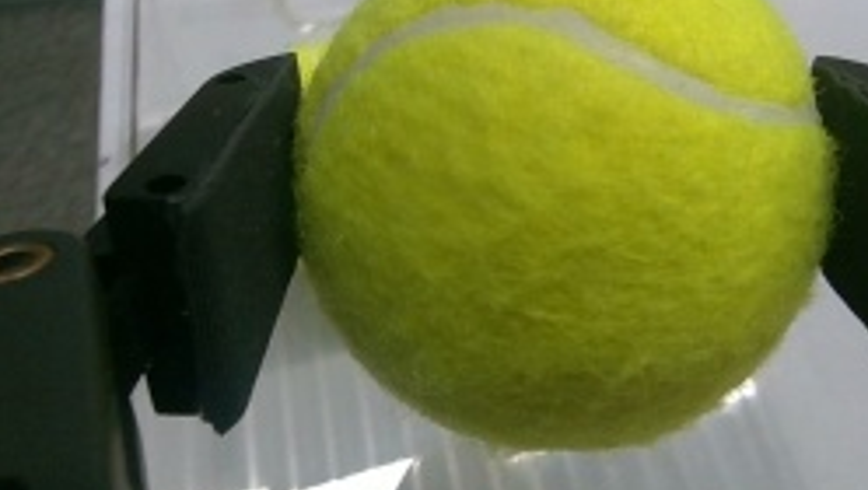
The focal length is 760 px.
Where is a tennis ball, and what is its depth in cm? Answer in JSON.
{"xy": [558, 183], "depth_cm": 7.9}
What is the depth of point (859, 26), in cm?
31.8
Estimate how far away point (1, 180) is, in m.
1.03
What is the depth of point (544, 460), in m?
0.20
